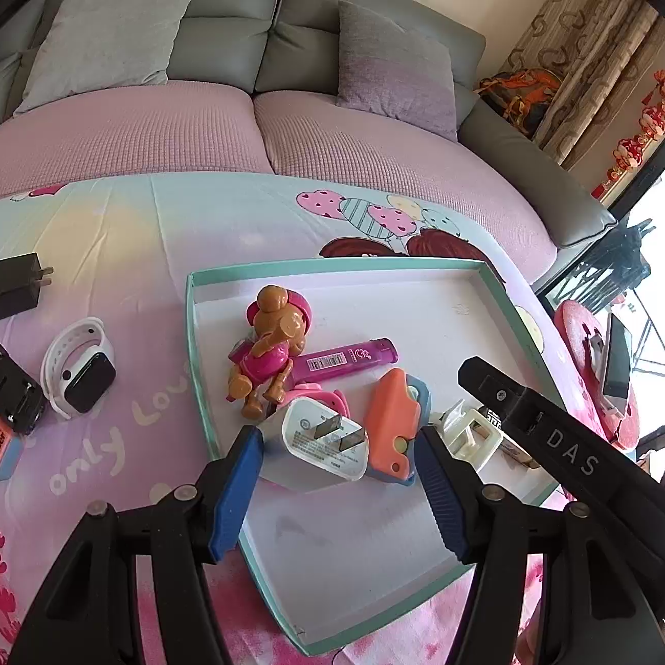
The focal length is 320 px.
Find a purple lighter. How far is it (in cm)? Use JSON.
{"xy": [349, 358], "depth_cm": 20.9}
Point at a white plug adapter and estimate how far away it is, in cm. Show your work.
Pixel: (326, 445)
Edge pixels: (264, 446), (368, 441)
Size in pixels = √((368 - 264)² + (446 - 441)²) = 104 px
True size ≈ 4.1 cm
Depth = focal length · true size / size in pixels = 320 · 4.1 / 104 = 12.6 cm
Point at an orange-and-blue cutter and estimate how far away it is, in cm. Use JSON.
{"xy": [392, 425], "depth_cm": 18.4}
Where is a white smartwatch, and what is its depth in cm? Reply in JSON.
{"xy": [80, 369], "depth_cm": 12.8}
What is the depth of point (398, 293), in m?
0.273
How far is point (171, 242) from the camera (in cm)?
22.1
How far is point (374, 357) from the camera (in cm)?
21.6
